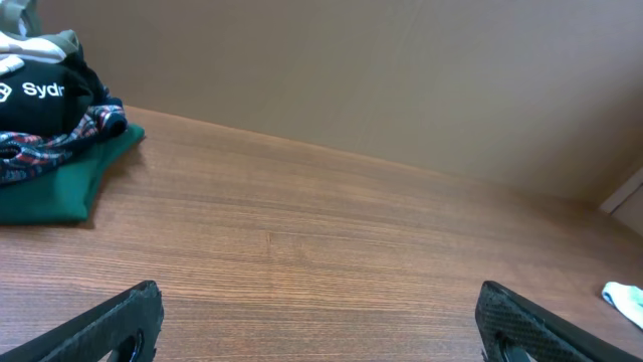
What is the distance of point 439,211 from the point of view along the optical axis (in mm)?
569

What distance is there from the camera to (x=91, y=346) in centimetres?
6.7

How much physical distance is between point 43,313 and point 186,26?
0.42m

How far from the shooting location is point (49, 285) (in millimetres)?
249

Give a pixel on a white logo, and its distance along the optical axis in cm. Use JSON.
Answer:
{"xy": [45, 91], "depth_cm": 29.3}

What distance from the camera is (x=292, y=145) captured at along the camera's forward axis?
609 mm

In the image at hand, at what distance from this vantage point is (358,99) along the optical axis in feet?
2.00

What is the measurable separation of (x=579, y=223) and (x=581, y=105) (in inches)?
10.52

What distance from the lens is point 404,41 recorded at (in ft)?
1.85

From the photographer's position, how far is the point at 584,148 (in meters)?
0.78

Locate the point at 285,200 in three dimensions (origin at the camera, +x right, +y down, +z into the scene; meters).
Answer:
(-0.050, 0.026, 0.450)

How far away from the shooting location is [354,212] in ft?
1.57

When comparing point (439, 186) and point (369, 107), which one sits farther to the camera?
point (439, 186)

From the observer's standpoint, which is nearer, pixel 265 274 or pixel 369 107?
pixel 265 274

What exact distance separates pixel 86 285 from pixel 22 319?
41 mm

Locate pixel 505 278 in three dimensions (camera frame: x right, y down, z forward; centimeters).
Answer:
(25.9, 13.5, 45.6)

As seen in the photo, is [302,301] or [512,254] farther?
[512,254]

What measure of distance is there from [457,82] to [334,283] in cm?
47.7
